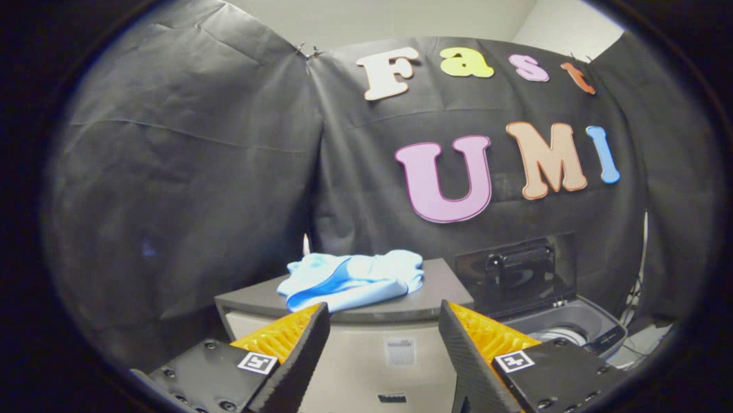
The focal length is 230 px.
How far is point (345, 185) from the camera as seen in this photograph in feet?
2.320

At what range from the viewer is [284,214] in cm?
51.9

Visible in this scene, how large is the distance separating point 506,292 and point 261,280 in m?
0.561

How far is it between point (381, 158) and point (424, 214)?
9.90 inches

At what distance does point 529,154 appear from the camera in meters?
0.590

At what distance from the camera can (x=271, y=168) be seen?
499mm

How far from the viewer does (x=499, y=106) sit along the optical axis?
0.631 meters

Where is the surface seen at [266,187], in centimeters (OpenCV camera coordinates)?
(-22.7, -5.1, 47.5)

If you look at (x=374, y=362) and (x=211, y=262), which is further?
(x=211, y=262)

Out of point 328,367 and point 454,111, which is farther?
point 454,111

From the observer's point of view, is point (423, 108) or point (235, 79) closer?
point (235, 79)

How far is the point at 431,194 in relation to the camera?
68.2 centimetres

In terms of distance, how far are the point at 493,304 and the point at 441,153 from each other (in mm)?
529

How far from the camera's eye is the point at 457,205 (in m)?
0.657

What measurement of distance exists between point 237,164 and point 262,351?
43.4 centimetres

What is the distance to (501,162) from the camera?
0.621m

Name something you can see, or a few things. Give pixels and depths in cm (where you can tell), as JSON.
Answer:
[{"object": "cabinet", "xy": [425, 297], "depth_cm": 22.7}, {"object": "crumpled light blue garment", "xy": [351, 279]}, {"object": "washing machine", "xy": [581, 322]}]

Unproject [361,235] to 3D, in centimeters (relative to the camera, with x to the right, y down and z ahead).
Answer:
(-1.6, 10.6, 71.6)
